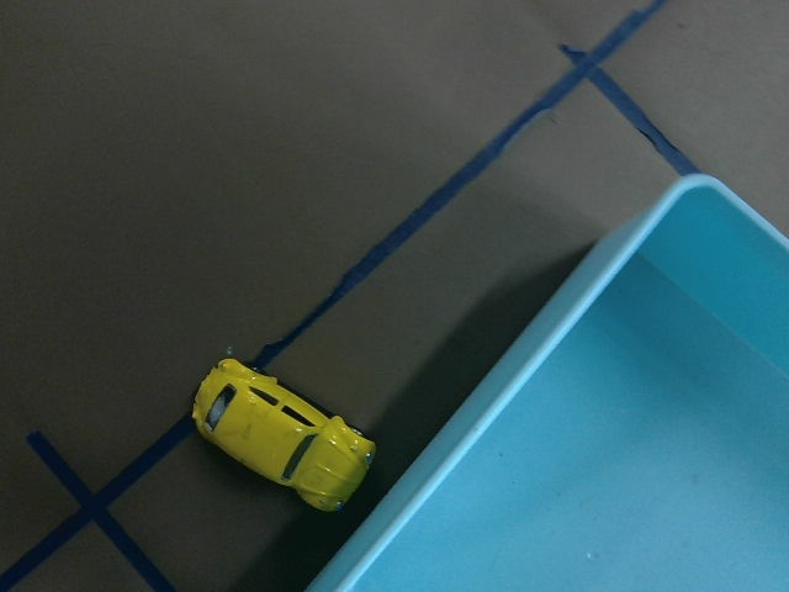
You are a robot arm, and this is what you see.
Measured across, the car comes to 4.5 cm.
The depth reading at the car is 31.2 cm.
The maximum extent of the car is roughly 10.6 cm.
